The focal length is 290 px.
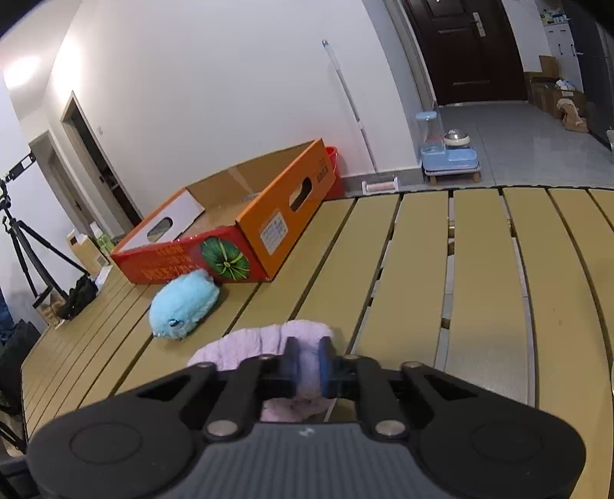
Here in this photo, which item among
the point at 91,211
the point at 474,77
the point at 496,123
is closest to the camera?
the point at 496,123

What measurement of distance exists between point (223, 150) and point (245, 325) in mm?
1804

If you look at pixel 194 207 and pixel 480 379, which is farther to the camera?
pixel 194 207

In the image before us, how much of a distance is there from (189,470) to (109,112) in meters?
3.026

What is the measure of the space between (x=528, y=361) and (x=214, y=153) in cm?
203.6

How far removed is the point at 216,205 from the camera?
0.543 m

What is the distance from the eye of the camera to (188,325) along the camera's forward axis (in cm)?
25.5

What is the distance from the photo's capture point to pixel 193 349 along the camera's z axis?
24.4 cm

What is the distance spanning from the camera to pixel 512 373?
0.121 m

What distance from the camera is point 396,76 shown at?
3.511 feet

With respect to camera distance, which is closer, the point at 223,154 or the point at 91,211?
the point at 223,154

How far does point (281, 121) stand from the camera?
1.423 metres

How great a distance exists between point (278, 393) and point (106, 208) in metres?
4.298

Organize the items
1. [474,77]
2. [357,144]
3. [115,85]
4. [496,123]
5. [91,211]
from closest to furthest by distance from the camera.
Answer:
[357,144], [115,85], [496,123], [474,77], [91,211]

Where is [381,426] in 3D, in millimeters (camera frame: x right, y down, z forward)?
(17, 35, 58)

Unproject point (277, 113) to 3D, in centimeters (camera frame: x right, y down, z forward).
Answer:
(-16.6, -90.5, 139.2)

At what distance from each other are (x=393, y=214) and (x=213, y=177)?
366mm

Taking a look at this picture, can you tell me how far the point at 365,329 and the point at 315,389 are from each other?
86 millimetres

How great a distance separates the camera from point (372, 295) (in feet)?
0.711

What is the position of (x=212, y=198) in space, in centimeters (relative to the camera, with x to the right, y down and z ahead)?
(-19.1, -15.6, 53.6)

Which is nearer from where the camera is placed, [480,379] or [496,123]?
[480,379]

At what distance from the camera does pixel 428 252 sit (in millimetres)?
222

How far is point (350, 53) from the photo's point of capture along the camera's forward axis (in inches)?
39.85
